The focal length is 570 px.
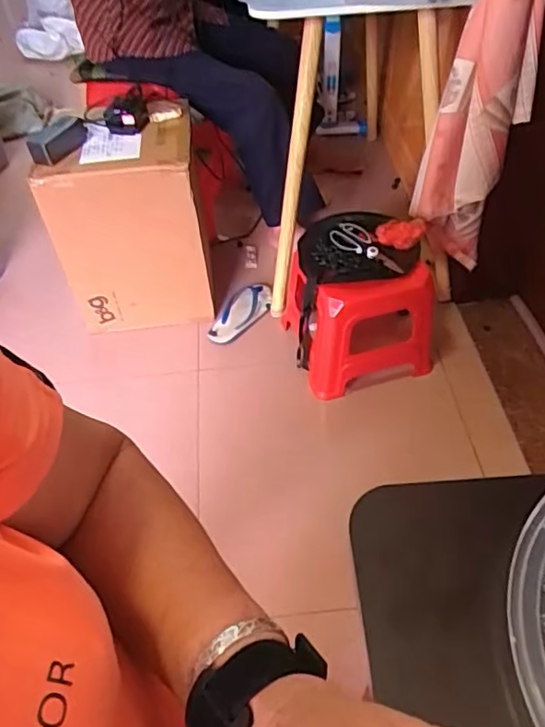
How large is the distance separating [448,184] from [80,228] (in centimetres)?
84.6

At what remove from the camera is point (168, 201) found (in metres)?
1.320

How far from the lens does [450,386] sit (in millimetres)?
1392

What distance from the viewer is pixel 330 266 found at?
126.7cm

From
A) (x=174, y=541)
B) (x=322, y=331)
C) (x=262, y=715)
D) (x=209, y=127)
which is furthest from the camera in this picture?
(x=209, y=127)

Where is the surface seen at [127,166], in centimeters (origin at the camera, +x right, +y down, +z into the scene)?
(-31.6, -43.0, 124.0)

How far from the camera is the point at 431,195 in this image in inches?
52.09

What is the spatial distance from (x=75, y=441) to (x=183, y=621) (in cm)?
12.9

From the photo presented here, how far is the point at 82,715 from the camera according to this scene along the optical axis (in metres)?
0.225

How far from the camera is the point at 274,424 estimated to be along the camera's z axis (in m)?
1.425

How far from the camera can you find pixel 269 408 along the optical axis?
1.436 meters

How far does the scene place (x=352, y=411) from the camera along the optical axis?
1374mm

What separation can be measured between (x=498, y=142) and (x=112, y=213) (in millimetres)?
850

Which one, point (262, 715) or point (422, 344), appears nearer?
point (262, 715)

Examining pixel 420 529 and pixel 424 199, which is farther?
pixel 424 199

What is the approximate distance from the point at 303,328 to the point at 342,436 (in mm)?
274

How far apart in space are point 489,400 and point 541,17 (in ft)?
2.574

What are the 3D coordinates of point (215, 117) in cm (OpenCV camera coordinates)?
(-15.6, -67.9, 157.1)

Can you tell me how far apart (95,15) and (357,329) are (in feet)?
3.398

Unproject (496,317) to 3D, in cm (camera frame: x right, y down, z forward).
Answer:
(59.6, -12.1, 151.4)

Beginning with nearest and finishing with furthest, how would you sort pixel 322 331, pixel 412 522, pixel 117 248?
pixel 412 522, pixel 322 331, pixel 117 248

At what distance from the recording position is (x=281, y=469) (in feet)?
4.591

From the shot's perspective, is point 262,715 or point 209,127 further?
point 209,127
